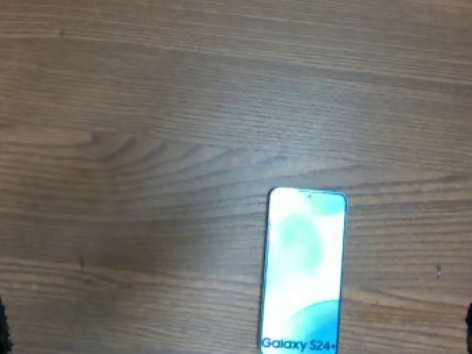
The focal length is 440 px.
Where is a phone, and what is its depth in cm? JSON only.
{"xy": [299, 312], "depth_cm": 41.5}
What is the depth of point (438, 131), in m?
0.450
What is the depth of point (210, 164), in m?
0.424
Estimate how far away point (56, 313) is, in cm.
39.9
